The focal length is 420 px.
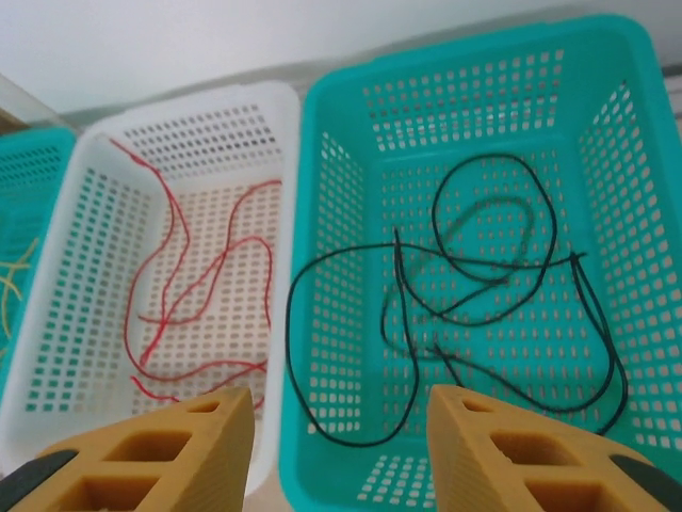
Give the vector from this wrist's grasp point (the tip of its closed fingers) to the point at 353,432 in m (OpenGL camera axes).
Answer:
(0.011, -0.111, -0.245)

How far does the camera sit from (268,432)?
0.284 metres

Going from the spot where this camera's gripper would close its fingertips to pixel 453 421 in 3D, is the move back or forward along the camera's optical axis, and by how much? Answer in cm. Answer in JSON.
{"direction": "back", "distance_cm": 1.9}

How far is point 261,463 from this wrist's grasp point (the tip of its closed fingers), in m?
0.219

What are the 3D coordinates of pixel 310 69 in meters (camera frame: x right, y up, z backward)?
(-0.030, 0.198, -0.451)

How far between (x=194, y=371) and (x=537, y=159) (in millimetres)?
394

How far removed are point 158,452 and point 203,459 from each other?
16mm

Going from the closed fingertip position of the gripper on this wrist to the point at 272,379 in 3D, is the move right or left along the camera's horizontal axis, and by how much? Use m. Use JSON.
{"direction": "left", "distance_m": 0.047}

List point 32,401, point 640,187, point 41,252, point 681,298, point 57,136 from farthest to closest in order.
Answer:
point 57,136 > point 41,252 > point 32,401 > point 640,187 > point 681,298

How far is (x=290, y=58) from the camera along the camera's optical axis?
43.8 centimetres

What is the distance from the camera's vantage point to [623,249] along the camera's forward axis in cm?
31.0

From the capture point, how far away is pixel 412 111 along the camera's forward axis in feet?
1.297

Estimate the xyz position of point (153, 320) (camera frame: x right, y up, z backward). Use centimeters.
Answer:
(-20.2, -7.4, -45.9)

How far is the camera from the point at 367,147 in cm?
43.0

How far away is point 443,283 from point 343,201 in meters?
0.118

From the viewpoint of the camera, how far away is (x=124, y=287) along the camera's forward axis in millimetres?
466

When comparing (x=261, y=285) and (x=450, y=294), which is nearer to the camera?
(x=450, y=294)

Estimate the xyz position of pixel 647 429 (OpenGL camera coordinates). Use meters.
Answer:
(0.210, -0.119, -0.282)

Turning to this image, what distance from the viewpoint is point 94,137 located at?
45.1 centimetres

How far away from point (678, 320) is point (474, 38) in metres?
0.251

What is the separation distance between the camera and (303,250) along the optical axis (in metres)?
0.320

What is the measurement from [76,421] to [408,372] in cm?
32.0

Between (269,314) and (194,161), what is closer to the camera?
(269,314)

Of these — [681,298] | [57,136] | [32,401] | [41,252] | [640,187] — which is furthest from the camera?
[57,136]

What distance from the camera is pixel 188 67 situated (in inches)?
18.25

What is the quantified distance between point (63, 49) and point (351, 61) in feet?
1.037

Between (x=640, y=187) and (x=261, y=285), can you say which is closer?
(x=640, y=187)
